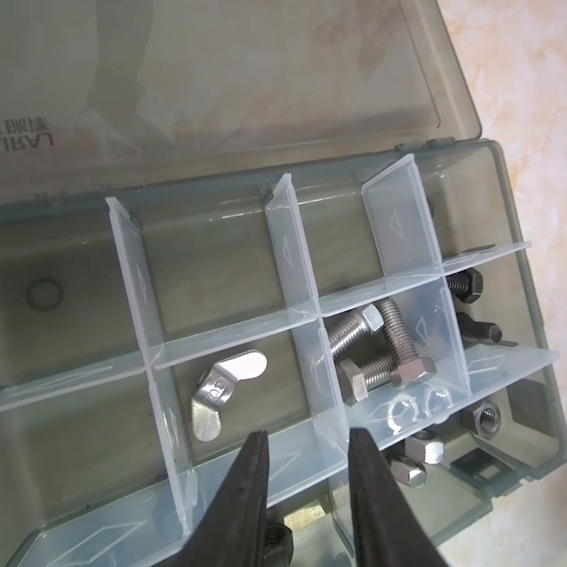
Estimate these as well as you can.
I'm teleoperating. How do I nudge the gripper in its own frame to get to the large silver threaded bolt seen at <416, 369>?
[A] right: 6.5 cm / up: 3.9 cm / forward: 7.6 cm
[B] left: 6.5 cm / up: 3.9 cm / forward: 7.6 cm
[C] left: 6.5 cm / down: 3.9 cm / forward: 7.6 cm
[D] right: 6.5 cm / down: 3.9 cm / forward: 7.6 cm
[D]
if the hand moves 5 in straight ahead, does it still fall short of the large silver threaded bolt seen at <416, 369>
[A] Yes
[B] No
[B]
